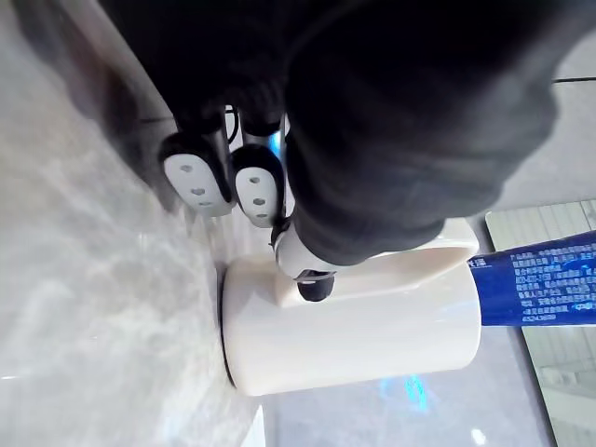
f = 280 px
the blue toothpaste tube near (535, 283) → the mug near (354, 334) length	12.2 cm
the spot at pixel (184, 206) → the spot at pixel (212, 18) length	7.7 cm
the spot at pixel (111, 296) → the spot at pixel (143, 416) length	3.9 cm
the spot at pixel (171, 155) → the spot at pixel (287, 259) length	5.9 cm
